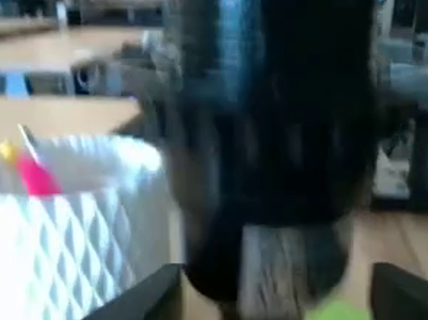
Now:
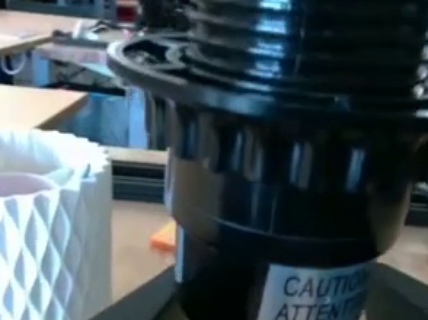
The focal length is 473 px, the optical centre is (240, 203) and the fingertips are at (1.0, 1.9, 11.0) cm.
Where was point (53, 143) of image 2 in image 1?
[114, 146]
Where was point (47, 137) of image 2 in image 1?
[109, 141]
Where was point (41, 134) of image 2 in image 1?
[104, 139]
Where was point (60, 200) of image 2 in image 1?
[118, 196]
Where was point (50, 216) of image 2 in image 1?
[110, 211]
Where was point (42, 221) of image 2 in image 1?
[102, 216]
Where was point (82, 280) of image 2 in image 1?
[141, 271]
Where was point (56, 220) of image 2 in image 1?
[116, 215]
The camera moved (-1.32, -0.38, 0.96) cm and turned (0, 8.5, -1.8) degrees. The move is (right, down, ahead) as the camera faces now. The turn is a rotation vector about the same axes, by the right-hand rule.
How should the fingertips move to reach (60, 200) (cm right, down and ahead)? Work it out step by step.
Match in image 1: (118, 196)
Lens distortion: small
With the camera's turn undone = (118, 196) rotated by (0, -8.5, 1.8) degrees = (40, 190)
Parallax in x = 40 - 60 = -20 px
Pixels from centre = 40 - 240 = -200 px
Depth = (focal length * move right - pixels from centre * move ahead) / parallax = (473 * (-1.32) - (-200) * 0.96) / (-20) = (-624.36 - (-192)) / (-20) = -432.36 / (-20) = 21.6 cm
Right of the camera = (x - centre x) * depth / focal length = (60 - 240) * 21.6 / 473 = -8.2 cm
Down from the camera = (y - centre y) * depth / focal length = (200 - 203) * 21.6 / 473 = -0.1 cm
From the fingertips = (right, down, depth) - fingertips = (-8.2, -0.1, 21.6) - (1.0, 1.9, 11.0) = (-9.2, -2.0, 10.6) cm
Between the fingers? no
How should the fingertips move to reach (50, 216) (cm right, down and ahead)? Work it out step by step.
Match in image 1: (110, 211)
Lens distortion: small
With the camera's turn undone = (110, 211) rotated by (0, -8.5, 1.8) degrees = (31, 206)
Parallax in x = 31 - 50 = -19 px
Pixels from centre = 31 - 240 = -209 px
Depth = (focal length * move right - pixels from centre * move ahead) / parallax = (473 * (-1.32) - (-209) * 0.96) / (-19) = (-624.36 - (-200.64)) / (-19) = -423.72 / (-19) = 22.3 cm
Right of the camera = (x - centre x) * depth / focal length = (50 - 240) * 22.3 / 473 = -9.0 cm
Down from the camera = (y - centre y) * depth / focal length = (216 - 203) * 22.3 / 473 = 0.6 cm
From the fingertips = (right, down, depth) - fingertips = (-9.0, 0.6, 22.3) - (1.0, 1.9, 11.0) = (-10.0, -1.3, 11.3) cm
Between the fingers? no
